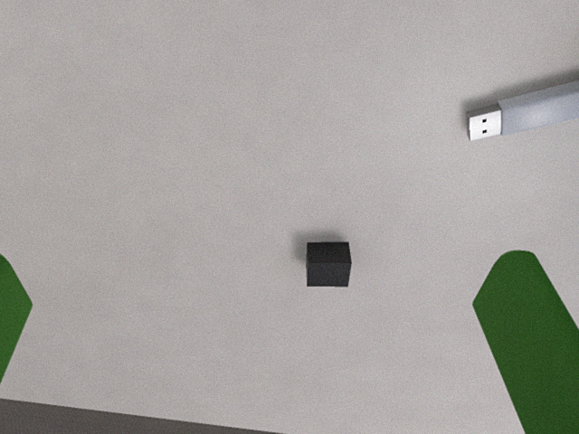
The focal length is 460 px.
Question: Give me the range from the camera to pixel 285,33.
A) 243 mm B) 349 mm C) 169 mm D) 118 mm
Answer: C

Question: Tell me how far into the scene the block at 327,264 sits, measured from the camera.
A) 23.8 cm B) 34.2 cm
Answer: A

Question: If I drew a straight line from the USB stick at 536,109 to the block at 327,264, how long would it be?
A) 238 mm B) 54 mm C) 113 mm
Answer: C

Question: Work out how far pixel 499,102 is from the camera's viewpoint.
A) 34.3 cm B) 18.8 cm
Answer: B

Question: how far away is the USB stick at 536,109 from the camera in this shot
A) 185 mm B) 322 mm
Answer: A

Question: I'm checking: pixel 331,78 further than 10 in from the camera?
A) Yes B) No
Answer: B

